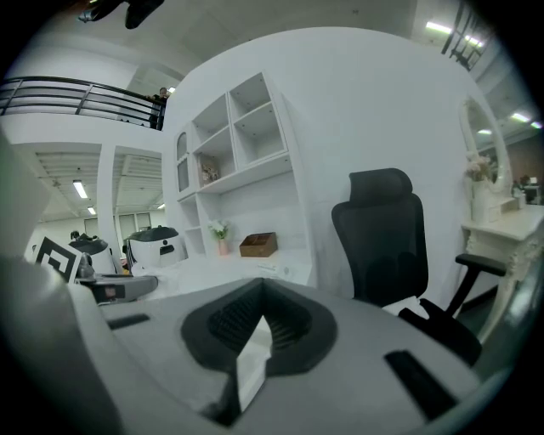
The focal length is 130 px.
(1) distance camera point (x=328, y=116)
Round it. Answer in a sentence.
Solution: Looking through the camera, point (x=328, y=116) is about 0.63 meters away.
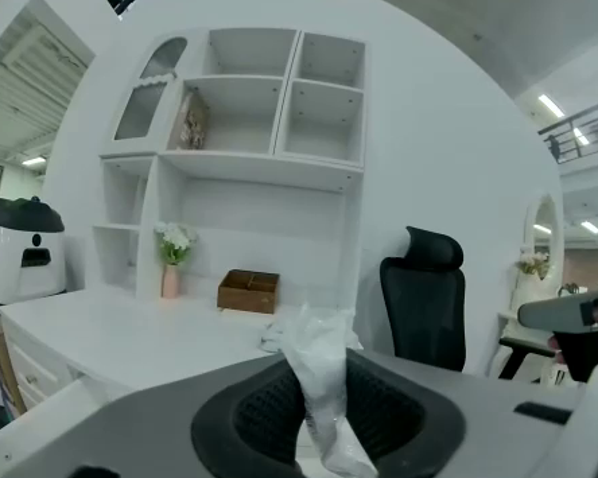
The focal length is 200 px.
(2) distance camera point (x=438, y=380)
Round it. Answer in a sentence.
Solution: Looking through the camera, point (x=438, y=380) is about 0.06 meters away.
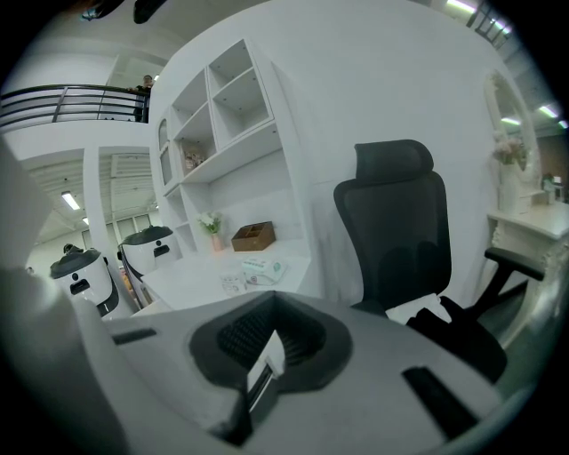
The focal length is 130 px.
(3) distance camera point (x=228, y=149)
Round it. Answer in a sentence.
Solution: Looking through the camera, point (x=228, y=149) is about 0.50 meters away.
